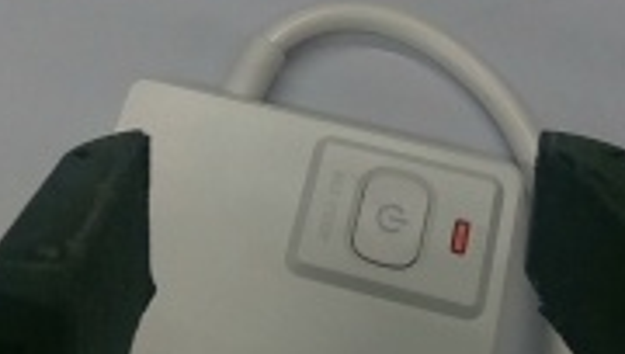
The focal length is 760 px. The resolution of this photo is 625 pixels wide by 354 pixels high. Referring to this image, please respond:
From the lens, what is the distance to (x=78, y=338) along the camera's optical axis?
0.07 metres

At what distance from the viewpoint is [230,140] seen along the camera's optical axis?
156 mm

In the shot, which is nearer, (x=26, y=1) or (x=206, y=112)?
(x=206, y=112)

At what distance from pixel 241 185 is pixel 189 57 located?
2.00 inches

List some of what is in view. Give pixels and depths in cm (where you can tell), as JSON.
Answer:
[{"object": "power button", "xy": [380, 213], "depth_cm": 15.0}, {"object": "cord", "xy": [376, 22]}, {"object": "small red light", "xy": [460, 237], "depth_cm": 14.9}]

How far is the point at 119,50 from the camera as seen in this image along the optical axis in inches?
7.44

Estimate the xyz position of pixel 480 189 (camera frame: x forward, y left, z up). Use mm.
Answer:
(152, -33, -2)

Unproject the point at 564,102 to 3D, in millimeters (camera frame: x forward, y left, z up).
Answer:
(187, -61, 18)

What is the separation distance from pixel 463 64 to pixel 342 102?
0.100 feet

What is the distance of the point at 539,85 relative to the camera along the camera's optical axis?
189 mm

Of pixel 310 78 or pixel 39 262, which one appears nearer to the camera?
pixel 39 262

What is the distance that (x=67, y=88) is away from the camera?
0.608ft

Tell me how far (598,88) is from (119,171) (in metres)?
0.14

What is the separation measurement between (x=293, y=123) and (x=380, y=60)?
0.04 meters

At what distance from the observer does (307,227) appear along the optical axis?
150 millimetres

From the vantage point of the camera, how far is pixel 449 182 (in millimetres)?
152

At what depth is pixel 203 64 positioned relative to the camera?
0.618 ft

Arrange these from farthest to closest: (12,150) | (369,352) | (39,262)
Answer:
(12,150) → (369,352) → (39,262)
